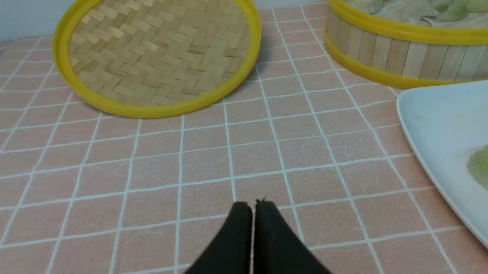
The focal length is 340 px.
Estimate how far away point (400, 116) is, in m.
0.320
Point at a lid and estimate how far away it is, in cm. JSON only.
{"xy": [156, 56], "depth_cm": 45.6}
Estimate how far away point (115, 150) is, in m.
0.351
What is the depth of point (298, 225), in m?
0.272
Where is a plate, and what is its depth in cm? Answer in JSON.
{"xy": [438, 121], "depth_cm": 34.1}
